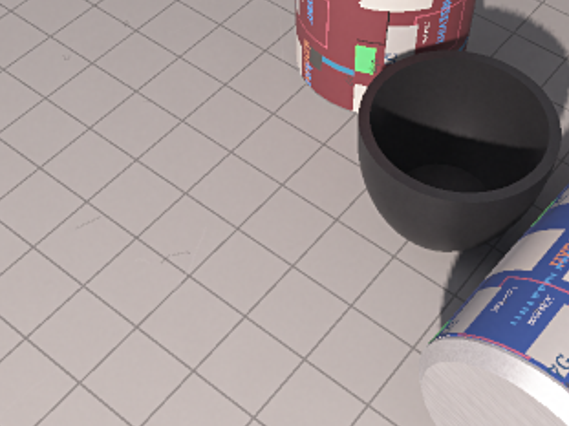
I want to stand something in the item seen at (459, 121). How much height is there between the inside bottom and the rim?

43 mm

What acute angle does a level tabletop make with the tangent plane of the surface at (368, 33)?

90°

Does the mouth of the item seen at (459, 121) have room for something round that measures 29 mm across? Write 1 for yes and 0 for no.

1

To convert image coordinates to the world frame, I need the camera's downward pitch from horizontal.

54°

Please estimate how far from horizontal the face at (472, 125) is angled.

72°

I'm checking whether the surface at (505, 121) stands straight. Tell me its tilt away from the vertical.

11°

